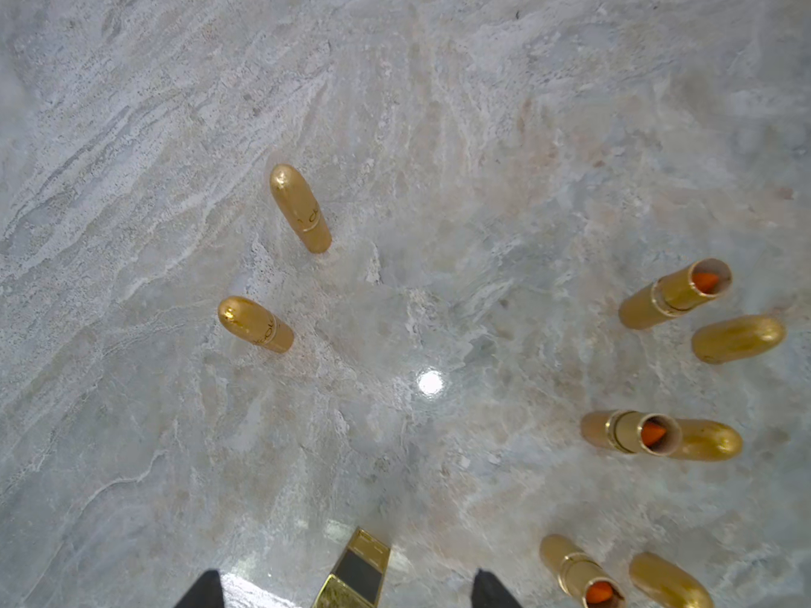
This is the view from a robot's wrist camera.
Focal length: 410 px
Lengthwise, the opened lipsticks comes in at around 5.6 cm.
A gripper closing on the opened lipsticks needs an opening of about 1.9 cm.
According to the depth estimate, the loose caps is 19.1 cm from the camera.
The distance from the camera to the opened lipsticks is 18.2 cm.
